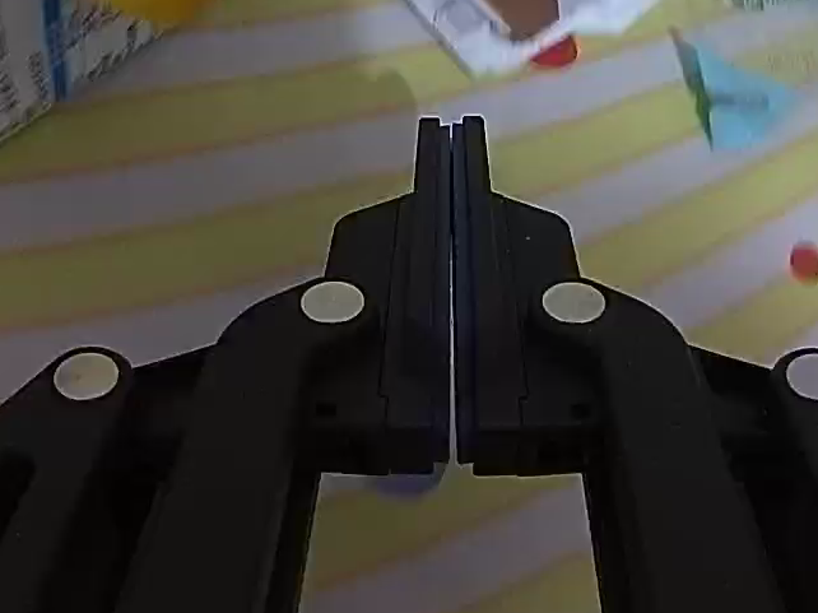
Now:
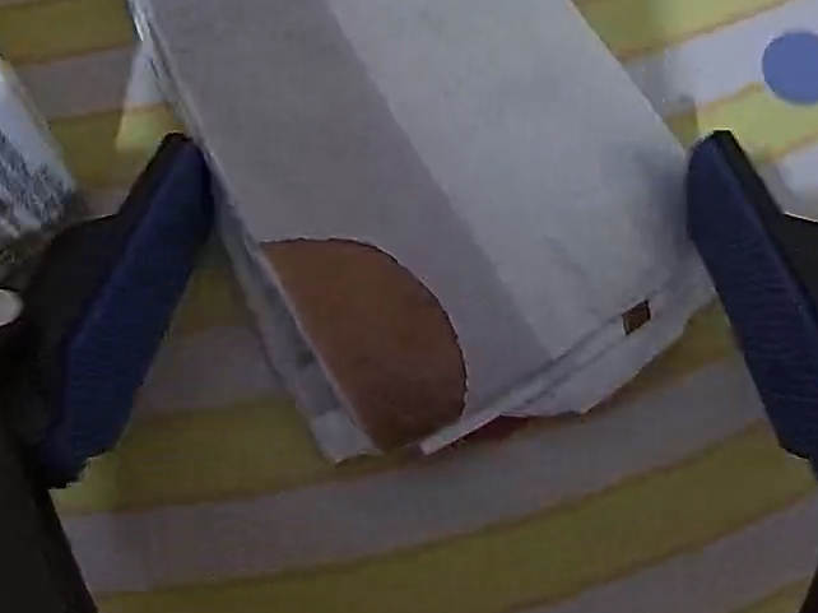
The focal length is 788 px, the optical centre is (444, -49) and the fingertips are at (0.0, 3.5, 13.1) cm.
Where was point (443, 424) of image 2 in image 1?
[548, 26]
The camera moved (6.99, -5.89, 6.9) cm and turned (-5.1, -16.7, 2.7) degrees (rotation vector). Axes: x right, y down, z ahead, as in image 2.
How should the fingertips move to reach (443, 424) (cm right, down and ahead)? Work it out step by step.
Match in image 1: (548, 26)
Lens distortion: too large to triangulate
Depth: about 8.6 cm
Right of the camera: about 0.0 cm
Down from the camera: about 5.9 cm
From the fingertips = (right, down, depth) - fingertips = (0.0, 5.9, 8.6) - (0.0, 3.5, 13.1) = (0.0, 2.4, -4.5) cm
Between the fingers? maybe
